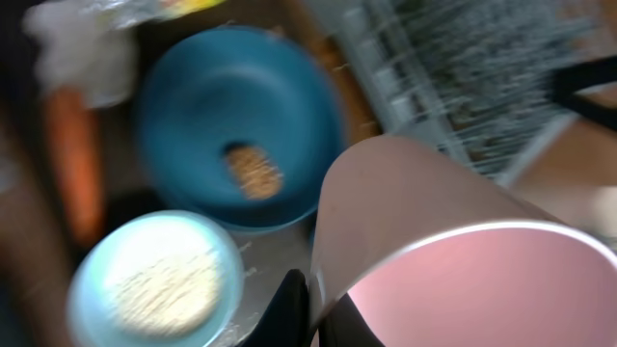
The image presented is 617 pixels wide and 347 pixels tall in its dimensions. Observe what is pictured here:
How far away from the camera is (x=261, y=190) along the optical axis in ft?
1.062

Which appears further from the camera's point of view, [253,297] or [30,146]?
[253,297]

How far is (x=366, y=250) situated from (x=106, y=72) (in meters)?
0.324

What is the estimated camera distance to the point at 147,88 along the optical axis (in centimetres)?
26.9

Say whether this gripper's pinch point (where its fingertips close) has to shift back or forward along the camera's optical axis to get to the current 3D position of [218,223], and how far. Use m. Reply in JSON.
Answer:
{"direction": "forward", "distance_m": 0.198}

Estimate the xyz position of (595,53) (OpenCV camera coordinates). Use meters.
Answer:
(0.557, -0.236, 0.608)

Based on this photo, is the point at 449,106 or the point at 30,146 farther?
the point at 449,106

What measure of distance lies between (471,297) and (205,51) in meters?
0.301

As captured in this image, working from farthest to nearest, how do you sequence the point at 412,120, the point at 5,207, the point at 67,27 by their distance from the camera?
1. the point at 412,120
2. the point at 67,27
3. the point at 5,207

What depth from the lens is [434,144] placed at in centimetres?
36.4

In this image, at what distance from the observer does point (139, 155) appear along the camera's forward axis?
0.297 metres

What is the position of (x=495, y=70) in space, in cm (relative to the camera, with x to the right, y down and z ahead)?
(31.9, -17.9, 53.7)

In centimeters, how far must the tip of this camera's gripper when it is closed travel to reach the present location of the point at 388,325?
4.6

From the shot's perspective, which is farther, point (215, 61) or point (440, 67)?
point (440, 67)

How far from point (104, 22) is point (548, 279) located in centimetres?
36.6

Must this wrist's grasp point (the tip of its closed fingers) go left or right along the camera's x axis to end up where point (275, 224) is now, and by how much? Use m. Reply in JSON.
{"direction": "left", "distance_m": 0.034}

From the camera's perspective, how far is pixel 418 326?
11.8 centimetres

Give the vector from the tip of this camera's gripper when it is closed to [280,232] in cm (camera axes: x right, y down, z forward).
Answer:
(-3.3, 3.1, 25.2)

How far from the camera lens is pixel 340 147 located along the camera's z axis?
343mm

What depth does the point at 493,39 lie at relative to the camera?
0.552m

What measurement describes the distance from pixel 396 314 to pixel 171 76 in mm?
279

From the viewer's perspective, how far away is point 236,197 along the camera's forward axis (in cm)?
32.8

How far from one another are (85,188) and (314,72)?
0.798 ft

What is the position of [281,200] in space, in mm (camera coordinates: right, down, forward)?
(-31, 29, 339)

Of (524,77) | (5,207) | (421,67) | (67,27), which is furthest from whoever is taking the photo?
(524,77)

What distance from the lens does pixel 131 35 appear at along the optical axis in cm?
31.1

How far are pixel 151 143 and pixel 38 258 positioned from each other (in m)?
0.129
